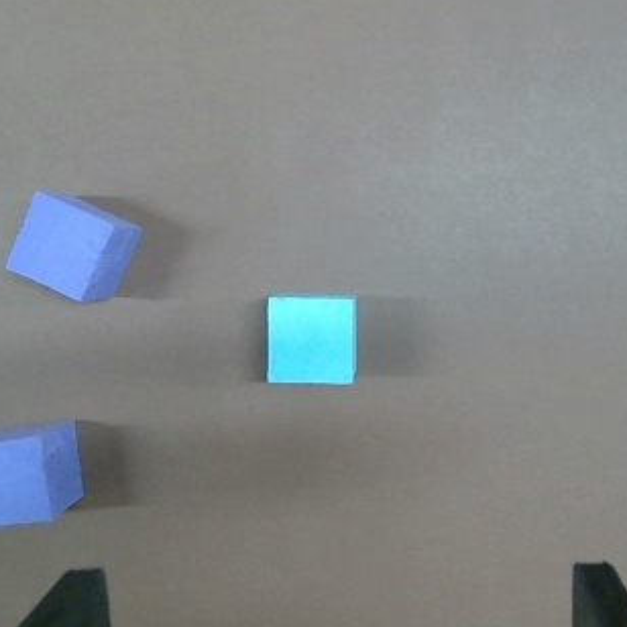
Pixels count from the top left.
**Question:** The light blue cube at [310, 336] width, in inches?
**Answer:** 2.5 in wide.

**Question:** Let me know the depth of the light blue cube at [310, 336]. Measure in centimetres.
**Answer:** That's 53.8 cm.

